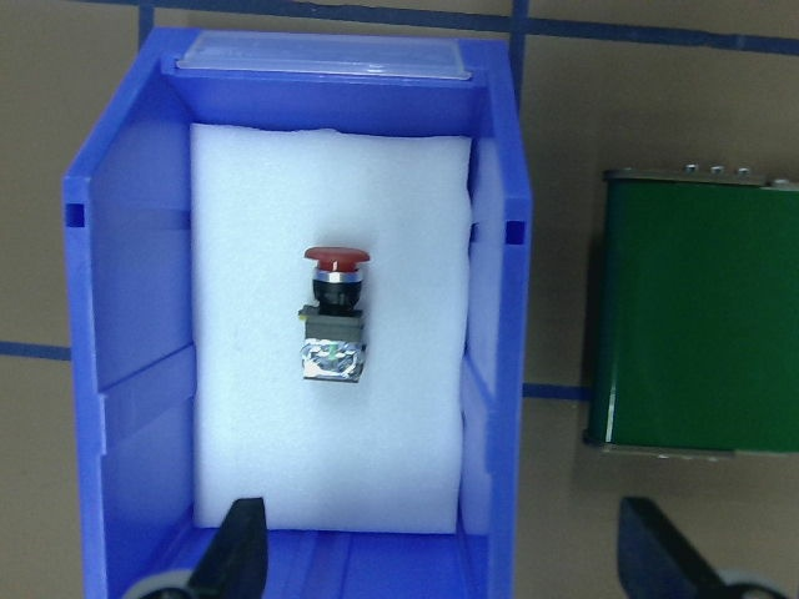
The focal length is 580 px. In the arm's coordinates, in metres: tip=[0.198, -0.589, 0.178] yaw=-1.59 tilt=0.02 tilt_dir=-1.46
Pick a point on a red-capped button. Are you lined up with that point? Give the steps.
Red-capped button: pixel (333, 258)
Going straight down, the gripper lands at: (420, 362)
Gap right in the picture ~ -0.049 m
Gap up in the picture ~ 0.064 m
Picture right, in the arm's axes = (cos(yaw), sin(yaw)) = (cos(-1.59), sin(-1.59)) = (-0.019, -1.000)
Picture up, in the arm's axes = (-sin(yaw), cos(yaw)) = (1.000, -0.019)
Move = gap right * picture right + gap up * picture up = -0.049 * (-0.019, -1.000) + 0.064 * (1.000, -0.019) = (0.065, 0.048) m
Target = tip + move = (0.198, -0.589) + (0.065, 0.048) = (0.263, -0.541) m
Distance to move = sqrt(0.065**2 + 0.048**2) = 0.081 m
Lined up (within 0.02 m)? 0.081 >= 0.02, so no
